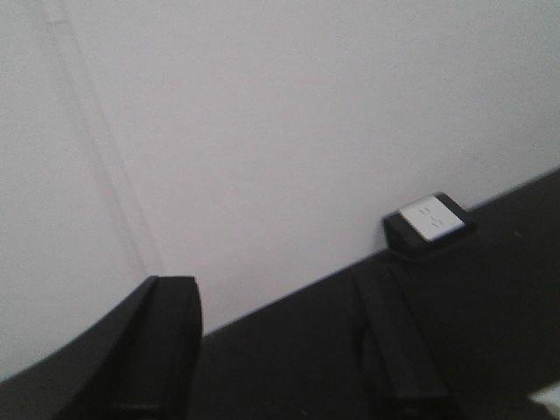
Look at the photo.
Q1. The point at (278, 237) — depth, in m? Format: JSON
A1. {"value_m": 0.793}

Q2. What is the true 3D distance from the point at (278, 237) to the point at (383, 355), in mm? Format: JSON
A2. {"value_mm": 711}

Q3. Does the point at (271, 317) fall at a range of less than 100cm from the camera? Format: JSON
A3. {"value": true}

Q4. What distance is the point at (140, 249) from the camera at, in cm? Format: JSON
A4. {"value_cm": 70.9}

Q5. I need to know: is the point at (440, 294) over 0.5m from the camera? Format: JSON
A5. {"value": true}

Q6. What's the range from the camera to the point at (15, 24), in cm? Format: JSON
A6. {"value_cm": 60.0}

